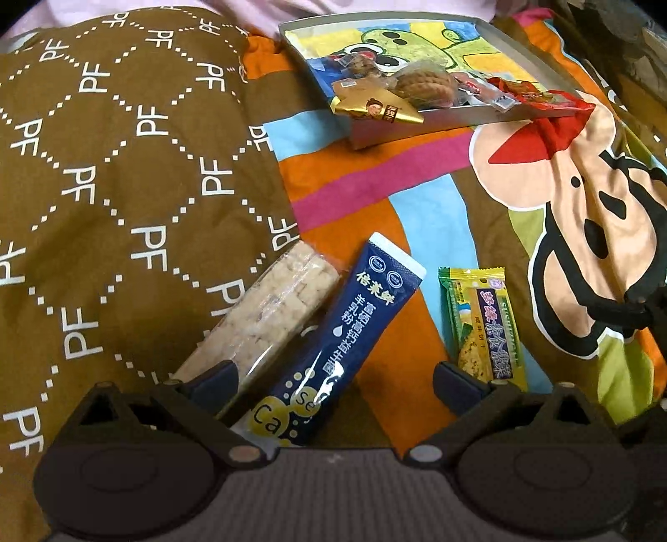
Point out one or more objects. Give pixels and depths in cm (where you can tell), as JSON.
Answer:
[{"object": "yellow snack bar", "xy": [485, 324], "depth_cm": 19.9}, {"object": "clear-wrapped pale cereal bar", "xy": [267, 317]}, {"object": "dark blue sachet", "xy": [333, 355], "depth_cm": 16.4}, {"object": "colourful cartoon monkey bedspread", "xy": [575, 208], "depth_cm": 25.8}, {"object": "gold packet", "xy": [376, 109], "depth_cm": 19.2}, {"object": "shallow grey tray", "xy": [420, 126]}]

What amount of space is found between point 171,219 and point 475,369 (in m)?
0.229

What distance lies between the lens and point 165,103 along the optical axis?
185mm

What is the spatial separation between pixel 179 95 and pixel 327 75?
0.508ft

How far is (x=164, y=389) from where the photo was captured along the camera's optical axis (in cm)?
9.1

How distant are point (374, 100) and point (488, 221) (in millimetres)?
140

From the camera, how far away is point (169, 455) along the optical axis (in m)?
0.055

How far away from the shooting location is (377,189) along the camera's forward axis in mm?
239

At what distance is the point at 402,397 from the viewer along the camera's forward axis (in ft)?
0.594

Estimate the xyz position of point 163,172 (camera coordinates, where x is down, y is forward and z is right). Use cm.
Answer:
(-8.4, 18.6, -12.4)

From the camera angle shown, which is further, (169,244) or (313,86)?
(313,86)

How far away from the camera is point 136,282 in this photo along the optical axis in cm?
17.1

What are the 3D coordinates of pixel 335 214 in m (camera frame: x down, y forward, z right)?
(-0.059, 0.237, 0.000)

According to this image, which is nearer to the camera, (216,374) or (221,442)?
(221,442)

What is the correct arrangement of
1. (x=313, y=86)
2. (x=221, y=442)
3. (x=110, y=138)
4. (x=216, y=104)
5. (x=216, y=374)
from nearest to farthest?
(x=221, y=442)
(x=216, y=374)
(x=110, y=138)
(x=216, y=104)
(x=313, y=86)

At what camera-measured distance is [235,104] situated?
0.220m

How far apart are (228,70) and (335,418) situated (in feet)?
0.976

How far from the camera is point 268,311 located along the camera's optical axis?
0.170 meters
